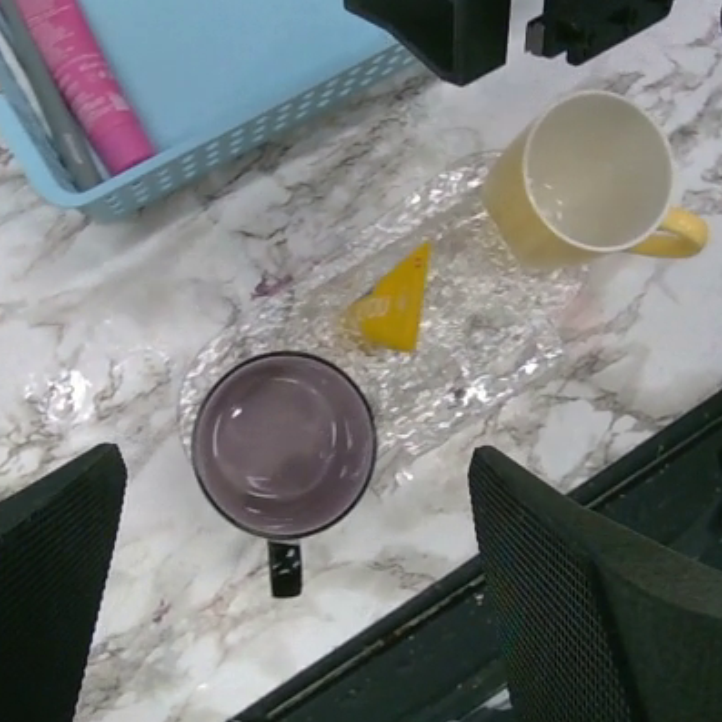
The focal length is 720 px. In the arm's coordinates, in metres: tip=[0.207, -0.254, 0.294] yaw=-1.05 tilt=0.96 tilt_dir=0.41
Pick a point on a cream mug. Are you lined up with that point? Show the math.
Cream mug: at (579, 191)
Spot straight below the gripper: (246, 439)
Offset right in the picture ≈ 0.200 m
Offset up in the picture ≈ 0.149 m
Picture right, in the arm's axes = (cos(yaw), sin(yaw)) = (cos(-1.05), sin(-1.05)) = (0.498, -0.867)
Picture up, in the arm's axes = (-sin(yaw), cos(yaw)) = (0.867, 0.498)
Move = offset right × picture right + offset up × picture up = 0.200 × (0.498, -0.867) + 0.149 × (0.867, 0.498) = (0.229, -0.099) m
New position = tip + move = (0.207, -0.254) + (0.229, -0.099) = (0.436, -0.353) m
Distance to move = √(0.229² + (-0.099)²) = 0.249 m
Lined up (within 0.02 m)? 0.249 ≥ 0.02, so no
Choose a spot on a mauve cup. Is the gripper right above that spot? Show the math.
Mauve cup: at (282, 431)
Spot straight below the gripper: (246, 439)
Offset right in the picture ≈ 0.021 m
Offset up in the picture ≈ 0.004 m
Picture right, in the arm's axes = (cos(yaw), sin(yaw)) = (cos(-1.05), sin(-1.05)) = (0.498, -0.867)
Picture up, in the arm's axes = (-sin(yaw), cos(yaw)) = (0.867, 0.498)
Move = offset right × picture right + offset up × picture up = 0.021 × (0.498, -0.867) + 0.004 × (0.867, 0.498) = (0.014, -0.016) m
New position = tip + move = (0.207, -0.254) + (0.014, -0.016) = (0.221, -0.270) m
Distance to move = √(0.014² + (-0.016)²) = 0.021 m
Lined up (within 0.02 m)? 0.021 ≥ 0.02, so no
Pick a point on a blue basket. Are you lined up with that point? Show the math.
Blue basket: at (231, 40)
Spot straight below the gripper: (246, 439)
Offset right in the picture ≈ -0.011 m
Offset up in the picture ≈ 0.240 m
Picture right, in the arm's axes = (cos(yaw), sin(yaw)) = (cos(-1.05), sin(-1.05)) = (0.498, -0.867)
Picture up, in the arm's axes = (-sin(yaw), cos(yaw)) = (0.867, 0.498)
Move = offset right × picture right + offset up × picture up = -0.011 × (0.498, -0.867) + 0.240 × (0.867, 0.498) = (0.203, 0.129) m
New position = tip + move = (0.207, -0.254) + (0.203, 0.129) = (0.410, -0.125) m
Distance to move = √(0.203² + 0.129²) = 0.241 m
Lined up (within 0.02 m)? 0.241 ≥ 0.02, so no
